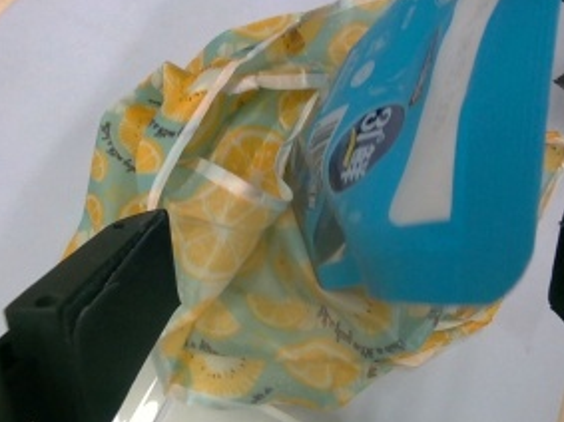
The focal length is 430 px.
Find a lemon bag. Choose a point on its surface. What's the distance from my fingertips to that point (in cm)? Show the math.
Where the fingertips would meet: at (356, 229), depth ≈ 11.4 cm
Lemon bag: at (274, 341), depth ≈ 21.1 cm
Forward = object depth - fingertip depth = 21.1 - 11.4 = 9.7 cm
Right of the fingertips ≈ -3.2 cm
Down from the fingertips ≈ 6.1 cm
Distance = √(forward² + right² + down²) = √(9.7² + (-3.2)² + 6.1²) = 11.9 cm
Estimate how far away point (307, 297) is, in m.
0.211
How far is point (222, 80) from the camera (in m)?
0.208
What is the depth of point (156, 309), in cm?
8.6
